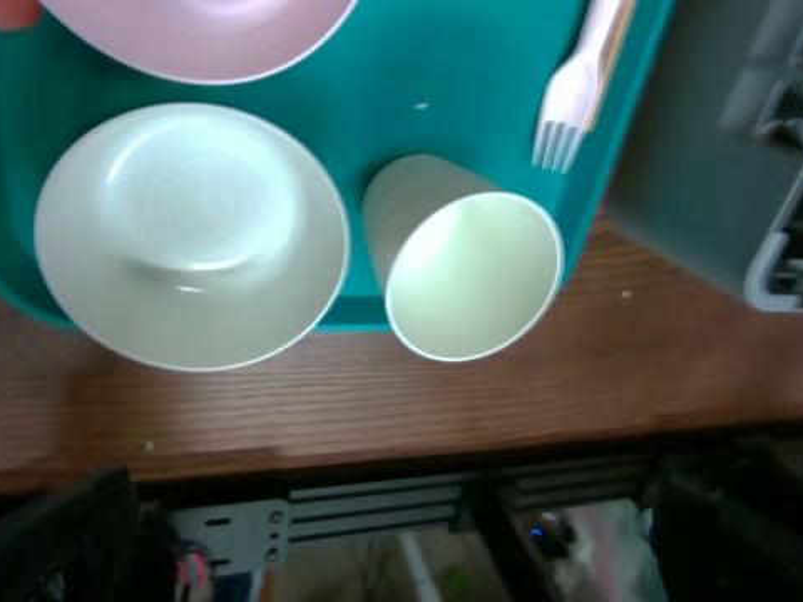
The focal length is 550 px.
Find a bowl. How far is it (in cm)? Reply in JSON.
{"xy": [191, 239], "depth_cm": 26.1}
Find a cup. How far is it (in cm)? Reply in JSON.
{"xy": [464, 239], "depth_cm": 27.9}
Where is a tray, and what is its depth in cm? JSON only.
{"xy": [422, 82], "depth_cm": 25.5}
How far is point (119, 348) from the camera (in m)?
0.228
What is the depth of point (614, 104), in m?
0.279
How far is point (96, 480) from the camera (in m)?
0.084
